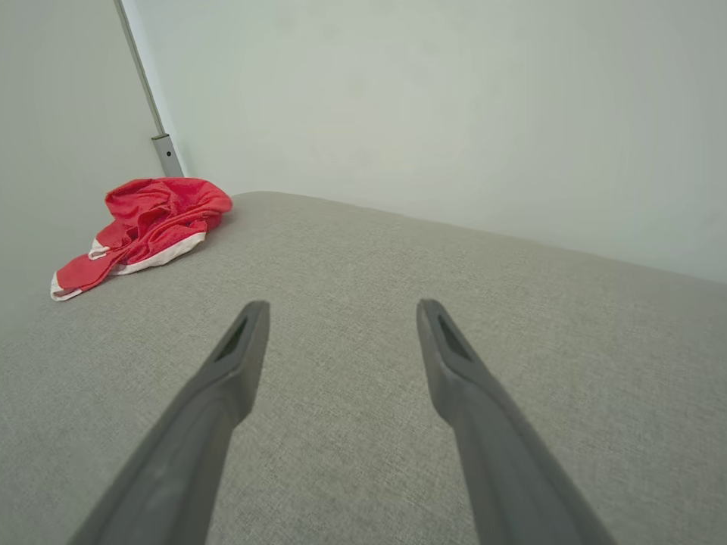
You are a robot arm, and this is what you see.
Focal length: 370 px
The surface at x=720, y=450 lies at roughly 173 millimetres from the camera.
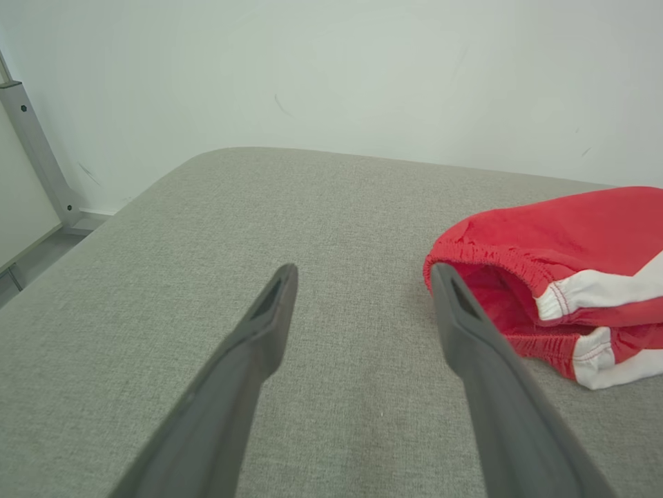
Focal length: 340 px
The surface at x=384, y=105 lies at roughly 567 millimetres from the camera.
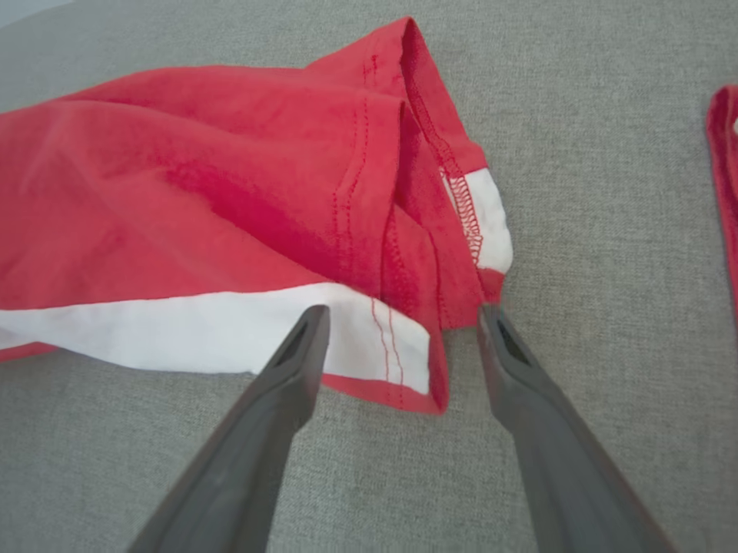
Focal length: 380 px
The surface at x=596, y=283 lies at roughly 118 millimetres from the camera.
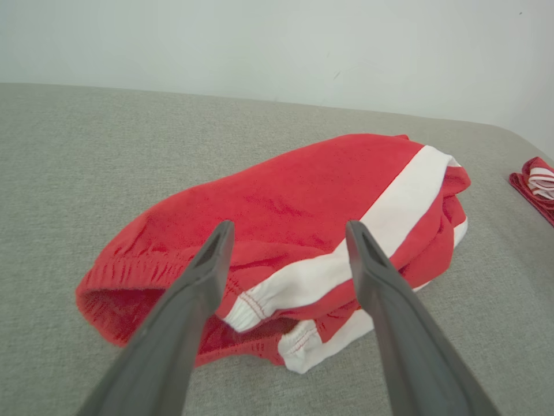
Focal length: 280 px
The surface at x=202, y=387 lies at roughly 150 millimetres from the camera.
